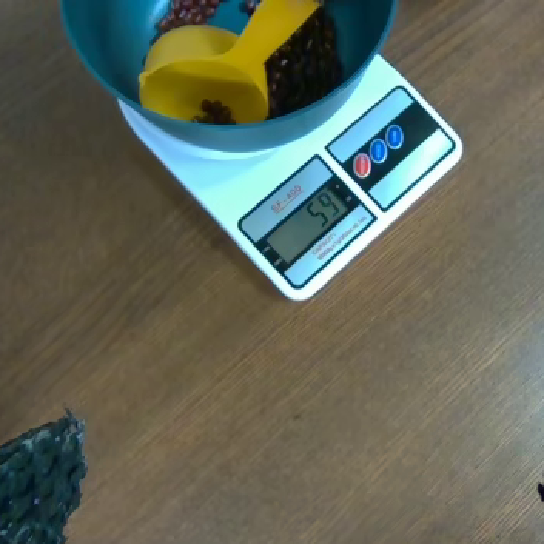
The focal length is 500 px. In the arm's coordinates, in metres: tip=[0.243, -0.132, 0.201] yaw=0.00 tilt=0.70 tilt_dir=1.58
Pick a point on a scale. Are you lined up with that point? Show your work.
Scale: pixel (338, 201)
Going straight down, the gripper lands at: (323, 419)
Offset right in the image ≈ 0.007 m
Offset up in the image ≈ 0.132 m
Image right, in the arm's axes = (cos(yaw), sin(yaw)) = (cos(0.00), sin(0.00)) = (1.000, 0.000)
Image up, in the arm's axes = (-sin(yaw), cos(yaw)) = (0.000, 1.000)
Move = offset right × image right + offset up × image up = 0.007 × (1.000, 0.000) + 0.132 × (0.000, 1.000) = (0.007, 0.132) m
Goal = tip + move = (0.243, -0.132) + (0.007, 0.132) = (0.250, 0.000) m
Distance to move = √(0.007² + 0.132²) = 0.132 m
Lined up (within 0.02 m)? 0.132 ≥ 0.02, so no
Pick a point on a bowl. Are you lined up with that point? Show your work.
Bowl: pixel (258, 134)
Going straight down, the gripper lands at: (323, 419)
Offset right in the image ≈ -0.034 m
Offset up in the image ≈ 0.138 m
Image right, in the arm's axes = (cos(yaw), sin(yaw)) = (cos(0.00), sin(0.00)) = (1.000, 0.000)
Image up, in the arm's axes = (-sin(yaw), cos(yaw)) = (0.000, 1.000)
Move = offset right × image right + offset up × image up = -0.034 × (1.000, 0.000) + 0.138 × (0.000, 1.000) = (-0.034, 0.138) m
Goal = tip + move = (0.243, -0.132) + (-0.034, 0.138) = (0.209, 0.006) m
Distance to move = √((-0.034)² + 0.138²) = 0.142 m
Lined up (within 0.02 m)? 0.142 ≥ 0.02, so no
